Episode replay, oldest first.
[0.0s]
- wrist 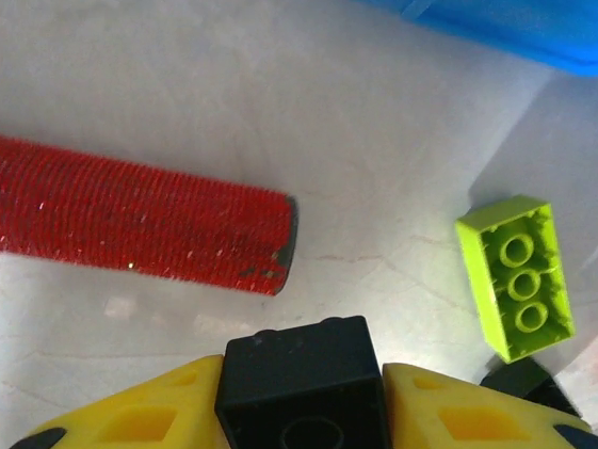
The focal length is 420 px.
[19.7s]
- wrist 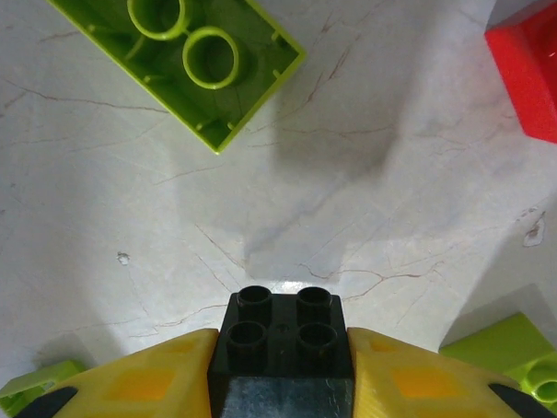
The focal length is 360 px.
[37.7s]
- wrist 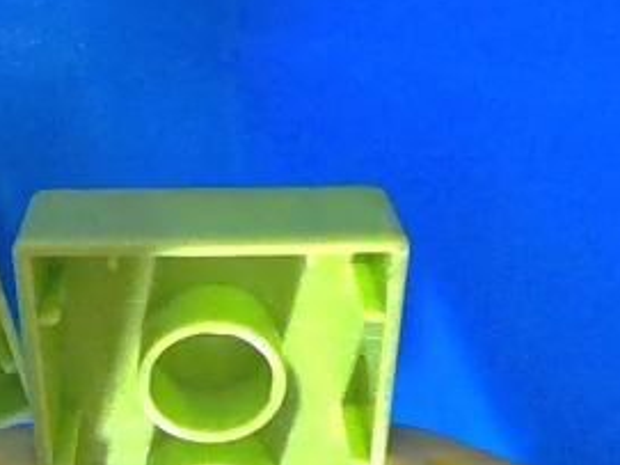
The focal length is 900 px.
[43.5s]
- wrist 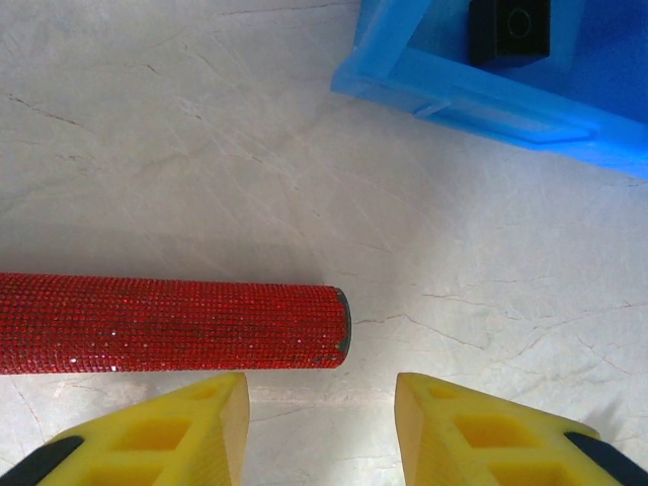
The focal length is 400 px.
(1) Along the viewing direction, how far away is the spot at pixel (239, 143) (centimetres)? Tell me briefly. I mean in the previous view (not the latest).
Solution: About 13.8 cm from the camera.
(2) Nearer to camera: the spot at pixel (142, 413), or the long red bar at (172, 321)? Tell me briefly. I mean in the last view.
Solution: The spot at pixel (142, 413), it seems.
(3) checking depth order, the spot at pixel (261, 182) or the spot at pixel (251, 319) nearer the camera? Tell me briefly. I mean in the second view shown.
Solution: The spot at pixel (251, 319), I think.
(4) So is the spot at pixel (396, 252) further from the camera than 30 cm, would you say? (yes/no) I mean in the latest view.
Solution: no
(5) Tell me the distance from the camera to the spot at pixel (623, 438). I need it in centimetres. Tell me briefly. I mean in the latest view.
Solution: About 28.0 cm from the camera.
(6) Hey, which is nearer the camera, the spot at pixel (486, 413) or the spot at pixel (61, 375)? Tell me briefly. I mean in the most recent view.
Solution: Pretty sure it's the spot at pixel (486, 413).
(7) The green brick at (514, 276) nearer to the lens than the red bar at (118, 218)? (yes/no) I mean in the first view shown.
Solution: no
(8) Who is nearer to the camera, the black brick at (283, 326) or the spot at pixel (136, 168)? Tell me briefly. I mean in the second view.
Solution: The black brick at (283, 326).
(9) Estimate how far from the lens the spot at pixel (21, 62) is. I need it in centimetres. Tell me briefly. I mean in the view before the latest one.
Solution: The camera is 12.0 cm from the spot at pixel (21, 62).
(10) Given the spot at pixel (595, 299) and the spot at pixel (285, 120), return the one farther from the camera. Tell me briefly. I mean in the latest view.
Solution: The farther one is the spot at pixel (595, 299).
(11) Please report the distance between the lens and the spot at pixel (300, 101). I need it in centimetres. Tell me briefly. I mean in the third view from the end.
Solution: Looks like 10.4 cm.
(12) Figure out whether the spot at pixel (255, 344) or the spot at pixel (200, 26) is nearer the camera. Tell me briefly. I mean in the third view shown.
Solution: The spot at pixel (255, 344), I think.
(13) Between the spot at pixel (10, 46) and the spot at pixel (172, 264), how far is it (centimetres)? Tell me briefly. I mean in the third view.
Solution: They're about 5.8 cm apart.
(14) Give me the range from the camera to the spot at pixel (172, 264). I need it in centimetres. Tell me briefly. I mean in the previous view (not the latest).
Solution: It's 7.7 cm away.
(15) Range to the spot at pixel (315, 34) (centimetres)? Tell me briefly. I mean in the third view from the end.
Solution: Around 9.8 cm.
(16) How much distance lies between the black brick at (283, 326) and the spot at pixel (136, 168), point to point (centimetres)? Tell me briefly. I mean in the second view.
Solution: 6.9 cm or so.
